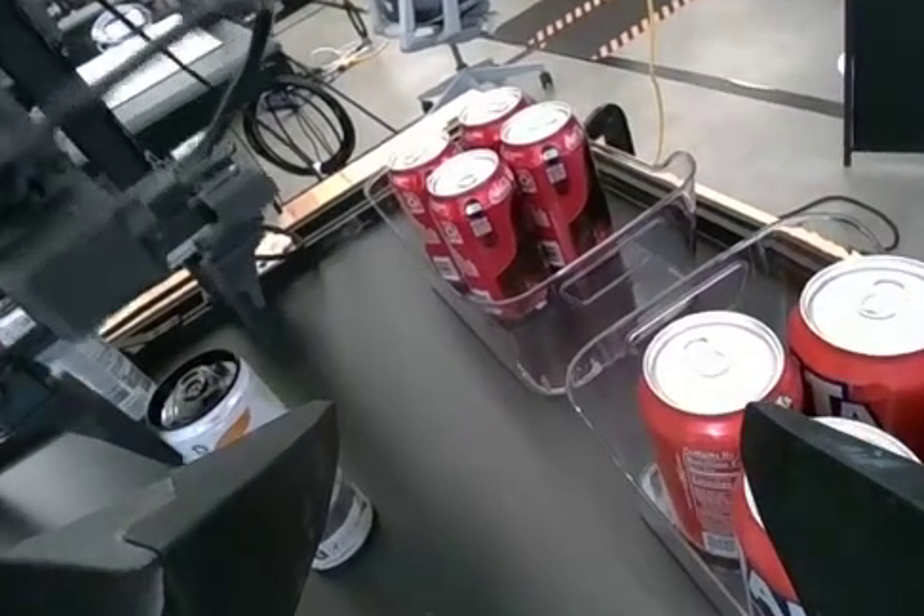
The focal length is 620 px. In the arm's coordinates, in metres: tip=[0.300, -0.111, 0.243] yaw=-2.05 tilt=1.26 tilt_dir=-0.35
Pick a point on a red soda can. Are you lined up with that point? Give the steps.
Red soda can: at (478, 210)
Going straight down, the gripper lands: below the image
Gap right in the image ≈ -0.059 m
Gap up in the image ≈ 0.307 m
Image right, in the arm's axes = (cos(yaw), sin(yaw)) = (cos(-2.05), sin(-2.05)) = (-0.461, -0.887)
Image up, in the arm's axes = (-sin(yaw), cos(yaw)) = (0.887, -0.461)
Move = gap right * image right + gap up * image up = -0.059 * (-0.461, -0.887) + 0.307 * (0.887, -0.461) = (0.300, -0.089) m
Goal = tip + move = (0.300, -0.111) + (0.300, -0.089) = (0.600, -0.200) m
Length of the move = sqrt(0.300^2 + (-0.089)^2) = 0.313 m
Lined up (within 0.02 m)? 0.313 >= 0.02, so no
